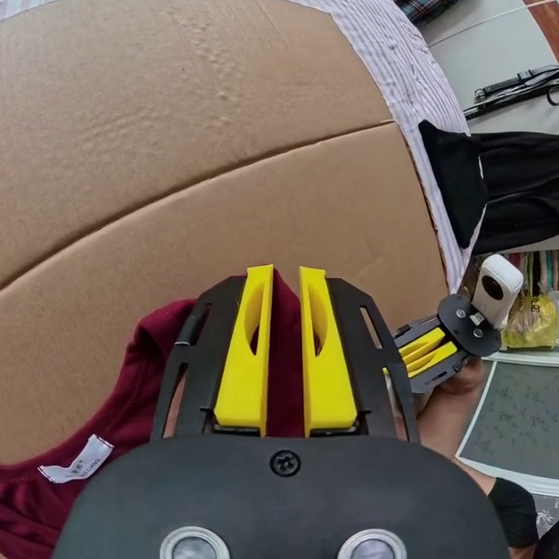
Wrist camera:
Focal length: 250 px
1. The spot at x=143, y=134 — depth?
28.7cm.
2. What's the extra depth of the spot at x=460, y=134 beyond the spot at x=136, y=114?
73.8cm.
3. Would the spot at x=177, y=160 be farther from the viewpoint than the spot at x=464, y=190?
Nope.
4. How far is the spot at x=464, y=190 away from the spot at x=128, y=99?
136.7cm.
